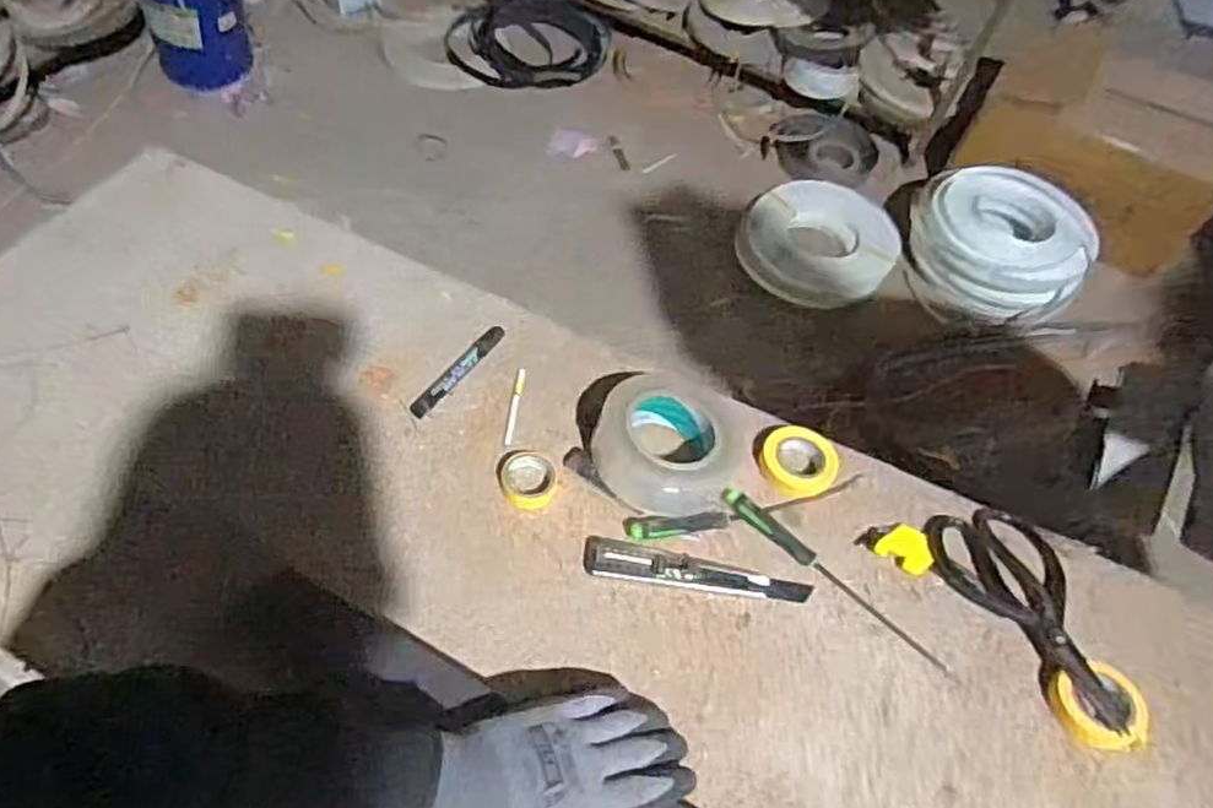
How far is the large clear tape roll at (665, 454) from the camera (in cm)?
72.2
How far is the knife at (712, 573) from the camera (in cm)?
68.5
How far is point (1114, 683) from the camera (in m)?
0.622
